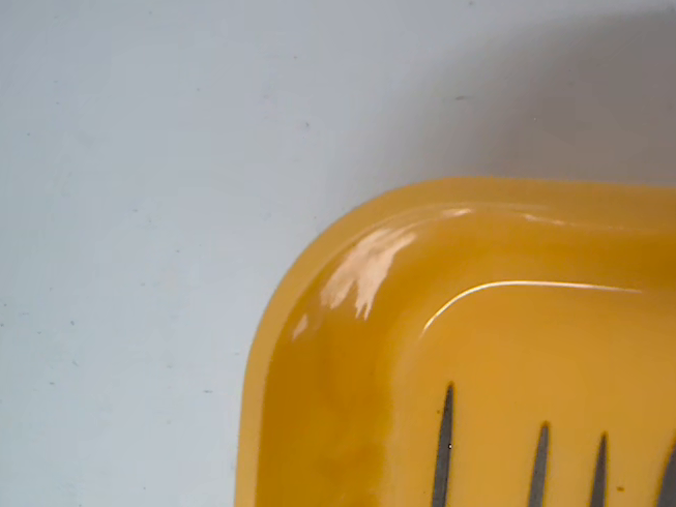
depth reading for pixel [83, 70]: 25.7 cm.
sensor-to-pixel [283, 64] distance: 22.8 cm.
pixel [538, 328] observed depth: 19.2 cm.
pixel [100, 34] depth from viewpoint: 25.4 cm.
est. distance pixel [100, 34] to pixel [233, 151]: 6.1 cm.
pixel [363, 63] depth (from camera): 21.7 cm.
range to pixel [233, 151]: 23.4 cm.
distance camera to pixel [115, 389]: 25.0 cm.
